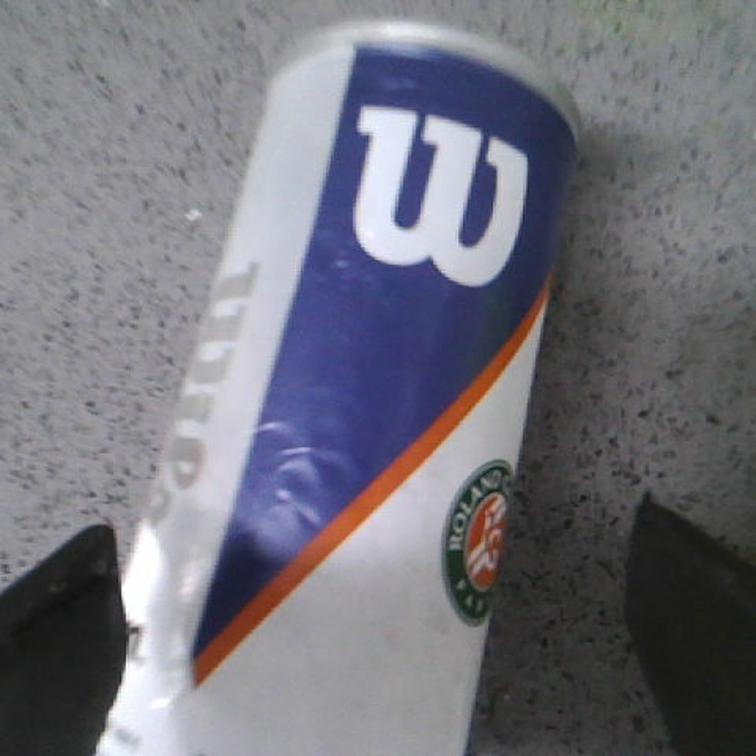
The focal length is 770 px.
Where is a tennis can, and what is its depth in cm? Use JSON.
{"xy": [366, 410], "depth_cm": 13.5}
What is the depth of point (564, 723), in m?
0.177
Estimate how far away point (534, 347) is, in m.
0.156
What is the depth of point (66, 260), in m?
0.242
